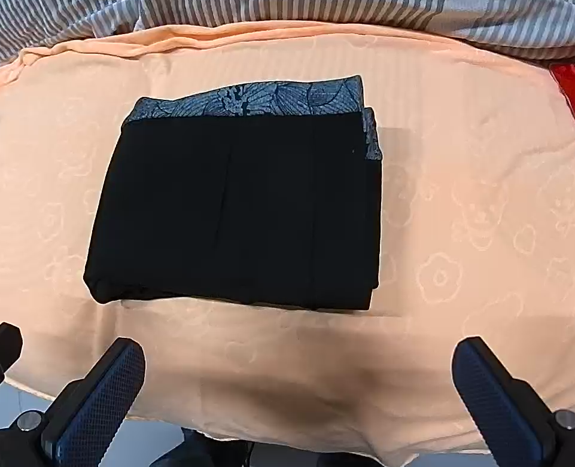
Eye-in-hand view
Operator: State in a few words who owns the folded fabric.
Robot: Can't tell from the photo.
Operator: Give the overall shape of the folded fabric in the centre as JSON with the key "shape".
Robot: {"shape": "roughly rectangular"}
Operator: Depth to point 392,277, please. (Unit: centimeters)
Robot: 33.7cm
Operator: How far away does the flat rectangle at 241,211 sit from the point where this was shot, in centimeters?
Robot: 29.2cm
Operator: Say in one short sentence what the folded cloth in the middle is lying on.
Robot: The folded cloth is lying on a peach-coloured sheet with a faint flower pattern.
